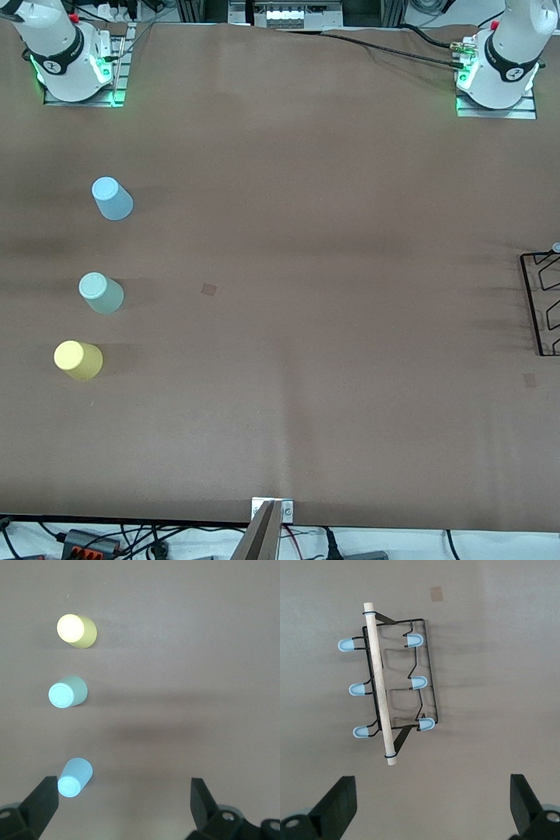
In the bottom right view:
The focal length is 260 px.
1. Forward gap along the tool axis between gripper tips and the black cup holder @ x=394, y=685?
16.0 in
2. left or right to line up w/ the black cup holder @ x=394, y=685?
left
